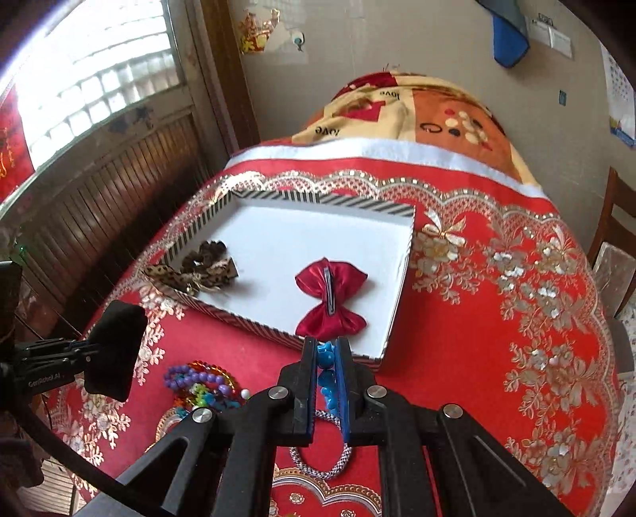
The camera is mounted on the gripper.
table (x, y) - (517,318)
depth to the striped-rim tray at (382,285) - 274 mm.
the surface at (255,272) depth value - 315 mm.
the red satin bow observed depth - 245 mm.
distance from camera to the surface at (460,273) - 272 mm.
